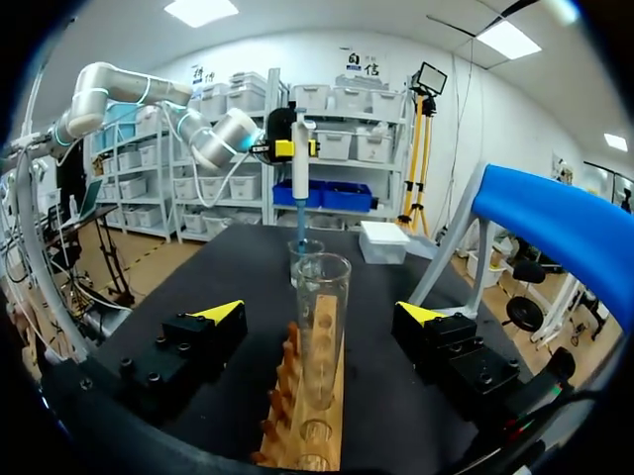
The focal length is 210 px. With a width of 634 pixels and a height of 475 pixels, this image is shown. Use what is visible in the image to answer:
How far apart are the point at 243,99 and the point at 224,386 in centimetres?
199.7

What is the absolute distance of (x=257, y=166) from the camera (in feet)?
6.930

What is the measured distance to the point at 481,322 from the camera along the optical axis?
0.279m

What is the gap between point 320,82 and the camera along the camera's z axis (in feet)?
6.094

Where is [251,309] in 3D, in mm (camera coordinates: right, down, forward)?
(-119, 132, 323)

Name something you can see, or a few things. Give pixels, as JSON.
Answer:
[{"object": "test tube", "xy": [322, 297]}]

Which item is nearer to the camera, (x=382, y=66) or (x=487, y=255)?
(x=487, y=255)

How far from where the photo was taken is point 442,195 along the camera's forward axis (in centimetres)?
218.2

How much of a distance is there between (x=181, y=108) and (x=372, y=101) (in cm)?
148.3

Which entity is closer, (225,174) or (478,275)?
(478,275)

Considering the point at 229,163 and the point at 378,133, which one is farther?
the point at 229,163

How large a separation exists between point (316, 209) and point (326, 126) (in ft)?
2.894

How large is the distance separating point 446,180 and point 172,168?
3.115 m

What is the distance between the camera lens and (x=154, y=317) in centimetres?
25.2

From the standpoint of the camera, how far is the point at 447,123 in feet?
6.148

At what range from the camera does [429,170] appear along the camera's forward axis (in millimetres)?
2098

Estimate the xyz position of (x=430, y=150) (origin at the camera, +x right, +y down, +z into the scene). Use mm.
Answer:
(1237, -916, 2017)

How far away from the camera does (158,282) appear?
4.524ft
